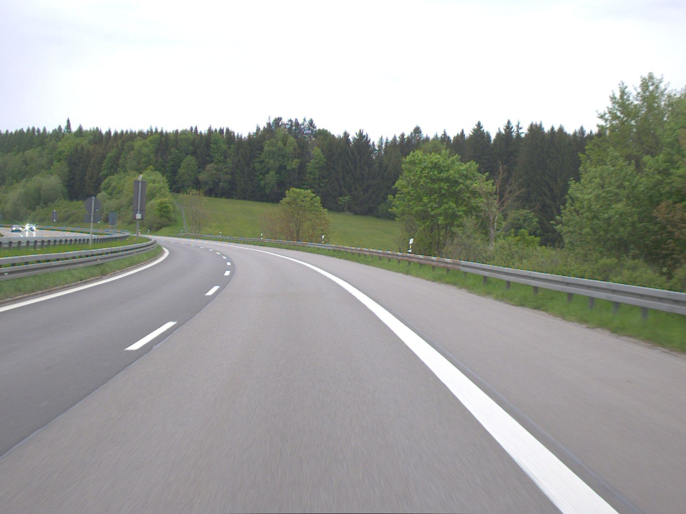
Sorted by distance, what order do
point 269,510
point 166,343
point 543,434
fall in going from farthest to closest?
point 166,343
point 543,434
point 269,510

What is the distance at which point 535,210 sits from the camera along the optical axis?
262ft

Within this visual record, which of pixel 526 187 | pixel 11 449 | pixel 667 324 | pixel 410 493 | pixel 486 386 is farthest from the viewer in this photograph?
pixel 526 187

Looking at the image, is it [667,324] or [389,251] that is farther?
[389,251]

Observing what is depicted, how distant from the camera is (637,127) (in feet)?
180

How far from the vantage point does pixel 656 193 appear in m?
48.0

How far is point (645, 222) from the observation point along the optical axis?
47372mm

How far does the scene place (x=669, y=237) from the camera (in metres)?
48.2

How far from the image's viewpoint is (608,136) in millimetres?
54955

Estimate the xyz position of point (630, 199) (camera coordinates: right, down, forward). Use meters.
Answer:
(9.50, -1.90, 48.68)

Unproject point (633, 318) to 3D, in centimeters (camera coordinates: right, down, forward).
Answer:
(468, 99, 2375)

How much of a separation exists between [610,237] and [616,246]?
37cm

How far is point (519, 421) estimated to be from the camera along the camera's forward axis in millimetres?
12114

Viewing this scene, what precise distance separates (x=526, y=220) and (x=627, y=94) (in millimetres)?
24196

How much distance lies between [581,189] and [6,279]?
22054 millimetres

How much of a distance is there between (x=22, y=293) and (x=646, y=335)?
1687 centimetres

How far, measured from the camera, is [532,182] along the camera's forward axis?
79227 millimetres

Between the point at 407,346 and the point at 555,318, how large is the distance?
8015 millimetres

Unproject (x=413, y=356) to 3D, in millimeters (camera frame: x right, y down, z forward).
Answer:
(901, 1259, 18680)

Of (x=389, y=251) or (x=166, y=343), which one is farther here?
(x=389, y=251)

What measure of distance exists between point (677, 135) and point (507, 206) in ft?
97.6

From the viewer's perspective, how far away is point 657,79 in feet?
185

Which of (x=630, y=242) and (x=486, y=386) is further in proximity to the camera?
(x=630, y=242)
